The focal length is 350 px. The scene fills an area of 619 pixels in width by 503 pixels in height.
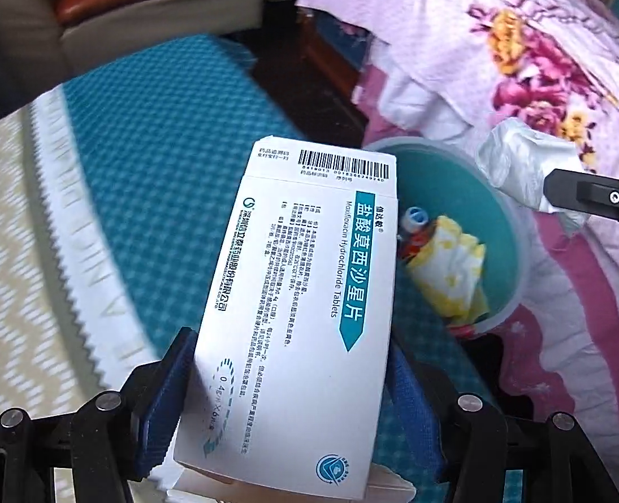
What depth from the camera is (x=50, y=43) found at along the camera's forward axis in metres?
0.630

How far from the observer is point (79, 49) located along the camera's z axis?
70.8 centimetres

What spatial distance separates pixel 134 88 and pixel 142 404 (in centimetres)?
35.4

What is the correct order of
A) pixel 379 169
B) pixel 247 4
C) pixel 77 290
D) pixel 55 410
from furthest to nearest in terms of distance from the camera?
1. pixel 247 4
2. pixel 77 290
3. pixel 55 410
4. pixel 379 169

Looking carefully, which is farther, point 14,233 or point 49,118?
point 49,118

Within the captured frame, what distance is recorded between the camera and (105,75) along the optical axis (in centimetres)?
31.5

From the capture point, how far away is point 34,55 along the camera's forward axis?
62.3 centimetres

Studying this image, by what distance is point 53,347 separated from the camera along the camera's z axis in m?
0.191

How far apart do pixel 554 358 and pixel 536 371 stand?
55mm

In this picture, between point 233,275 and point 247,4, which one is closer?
point 233,275

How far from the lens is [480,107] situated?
401 millimetres

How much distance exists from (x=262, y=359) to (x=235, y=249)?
0.108 feet

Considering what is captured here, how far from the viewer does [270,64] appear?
1128mm

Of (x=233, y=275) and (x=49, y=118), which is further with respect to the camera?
(x=49, y=118)

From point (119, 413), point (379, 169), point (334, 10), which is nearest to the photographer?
point (119, 413)

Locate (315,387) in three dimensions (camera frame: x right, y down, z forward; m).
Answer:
(0.002, 0.034, 0.083)

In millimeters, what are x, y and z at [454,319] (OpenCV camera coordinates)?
(157, 73, 347)

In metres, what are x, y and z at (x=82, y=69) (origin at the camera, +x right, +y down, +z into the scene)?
(-0.668, -0.548, 0.767)

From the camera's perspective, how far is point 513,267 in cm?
35.0

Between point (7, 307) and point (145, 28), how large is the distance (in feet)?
3.093

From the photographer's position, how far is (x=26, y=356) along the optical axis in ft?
0.600

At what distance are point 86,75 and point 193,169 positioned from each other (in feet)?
0.745

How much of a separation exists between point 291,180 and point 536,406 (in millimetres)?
681
